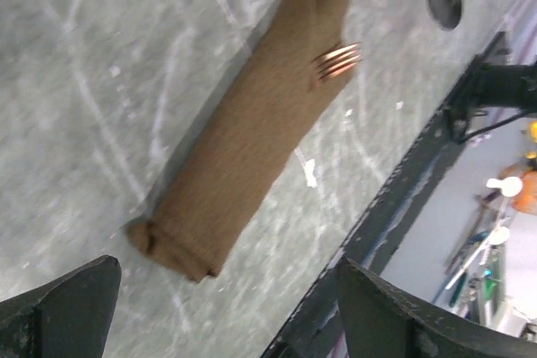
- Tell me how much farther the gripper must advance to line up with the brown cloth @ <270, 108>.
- 182mm
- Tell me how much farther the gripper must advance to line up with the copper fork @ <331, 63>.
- 244mm
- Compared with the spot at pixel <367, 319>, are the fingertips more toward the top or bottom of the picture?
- top
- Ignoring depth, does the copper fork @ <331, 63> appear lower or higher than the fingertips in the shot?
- higher
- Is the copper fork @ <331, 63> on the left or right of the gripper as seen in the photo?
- right
